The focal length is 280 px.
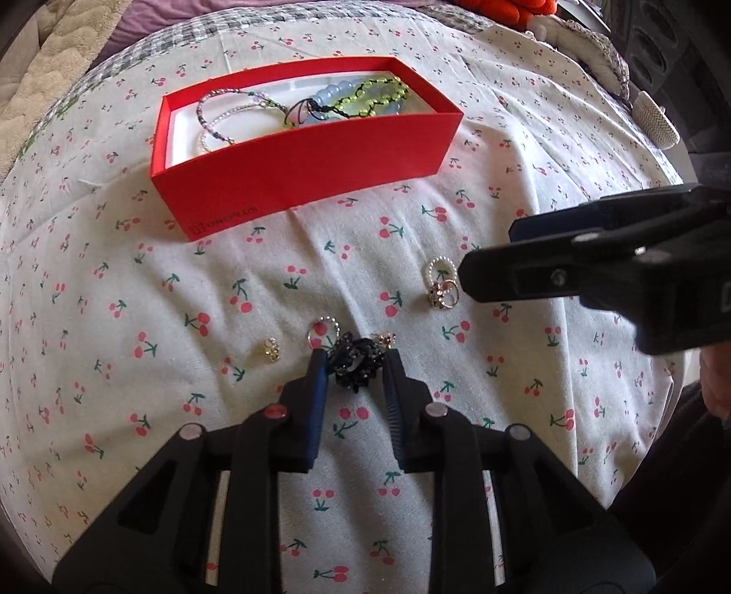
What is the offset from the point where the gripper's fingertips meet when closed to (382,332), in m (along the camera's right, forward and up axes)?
(0.014, 0.008, 0.013)

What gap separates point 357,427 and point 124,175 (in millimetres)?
242

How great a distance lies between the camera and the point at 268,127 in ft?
0.47

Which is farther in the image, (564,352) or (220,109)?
(220,109)

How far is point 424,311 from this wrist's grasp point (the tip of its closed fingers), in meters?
0.05

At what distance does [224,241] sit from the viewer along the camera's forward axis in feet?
0.48

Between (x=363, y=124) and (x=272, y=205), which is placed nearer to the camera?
(x=363, y=124)

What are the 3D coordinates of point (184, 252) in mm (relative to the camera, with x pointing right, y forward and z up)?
(-98, 142, 21)

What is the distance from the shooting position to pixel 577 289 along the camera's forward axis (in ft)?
0.20

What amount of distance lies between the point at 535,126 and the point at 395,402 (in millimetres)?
355

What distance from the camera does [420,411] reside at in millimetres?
80

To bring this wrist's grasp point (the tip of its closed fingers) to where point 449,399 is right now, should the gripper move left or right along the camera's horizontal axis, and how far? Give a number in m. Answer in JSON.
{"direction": "right", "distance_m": 0.049}

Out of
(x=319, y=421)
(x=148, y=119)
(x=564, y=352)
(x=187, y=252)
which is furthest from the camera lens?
(x=148, y=119)

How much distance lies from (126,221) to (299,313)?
134 mm

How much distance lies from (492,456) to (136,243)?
0.656ft

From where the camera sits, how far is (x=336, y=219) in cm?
15.8

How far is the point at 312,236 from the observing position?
0.499 ft

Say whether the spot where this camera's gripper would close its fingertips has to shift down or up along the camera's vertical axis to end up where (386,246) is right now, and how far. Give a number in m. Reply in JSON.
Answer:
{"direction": "up", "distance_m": 0.058}

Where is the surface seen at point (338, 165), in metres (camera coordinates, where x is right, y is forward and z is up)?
(-0.008, 0.147, 0.069)

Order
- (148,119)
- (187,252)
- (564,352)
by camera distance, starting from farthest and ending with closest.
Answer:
(148,119), (187,252), (564,352)

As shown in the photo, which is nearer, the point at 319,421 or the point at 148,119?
the point at 319,421

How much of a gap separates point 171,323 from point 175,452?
0.287 feet

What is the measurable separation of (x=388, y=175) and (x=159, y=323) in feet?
0.53

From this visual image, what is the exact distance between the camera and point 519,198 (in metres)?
0.17

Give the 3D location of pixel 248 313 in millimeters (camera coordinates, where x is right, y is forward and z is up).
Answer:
(-52, 133, -13)

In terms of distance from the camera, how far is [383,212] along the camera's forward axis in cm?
16.4

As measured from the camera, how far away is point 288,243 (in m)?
0.15
